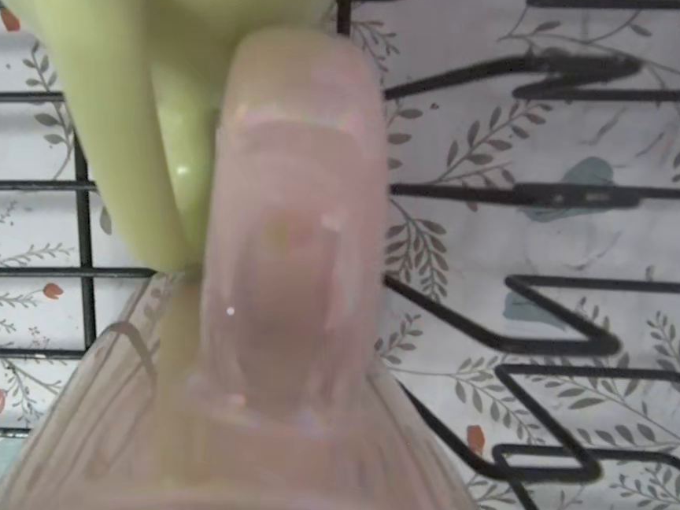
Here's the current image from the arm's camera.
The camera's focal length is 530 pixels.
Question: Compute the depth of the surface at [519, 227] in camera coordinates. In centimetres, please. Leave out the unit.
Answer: 19.9

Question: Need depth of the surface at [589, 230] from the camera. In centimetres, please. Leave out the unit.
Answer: 20.3

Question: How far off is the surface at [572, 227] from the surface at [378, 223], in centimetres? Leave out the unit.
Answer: 15.3

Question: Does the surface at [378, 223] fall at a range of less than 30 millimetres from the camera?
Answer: No.

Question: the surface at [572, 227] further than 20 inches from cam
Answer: No.

